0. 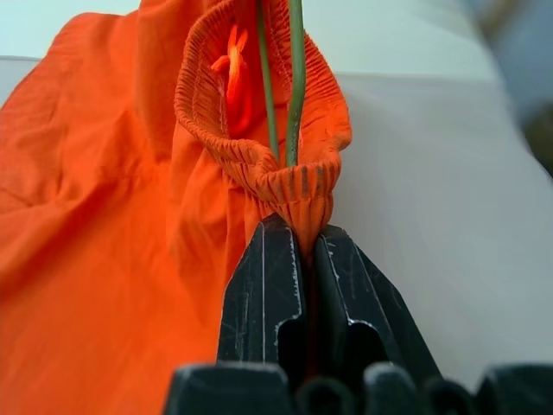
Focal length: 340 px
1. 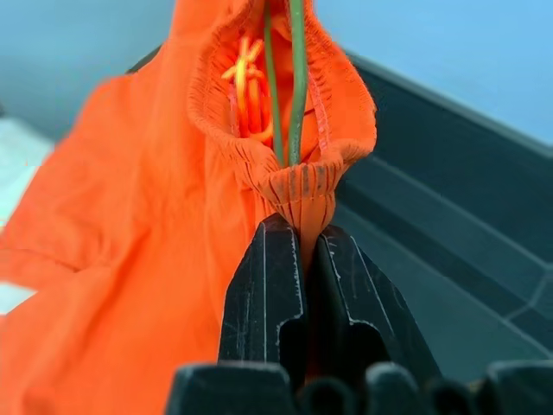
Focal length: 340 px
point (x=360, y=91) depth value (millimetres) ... 108
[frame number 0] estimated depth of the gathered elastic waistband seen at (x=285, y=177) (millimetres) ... 80
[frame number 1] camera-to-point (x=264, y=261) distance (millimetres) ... 69
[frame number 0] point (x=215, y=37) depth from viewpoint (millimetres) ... 146
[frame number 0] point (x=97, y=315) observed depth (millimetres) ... 213
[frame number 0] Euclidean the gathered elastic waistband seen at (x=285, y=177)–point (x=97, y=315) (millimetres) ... 189
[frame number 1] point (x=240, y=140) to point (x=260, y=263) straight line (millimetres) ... 40
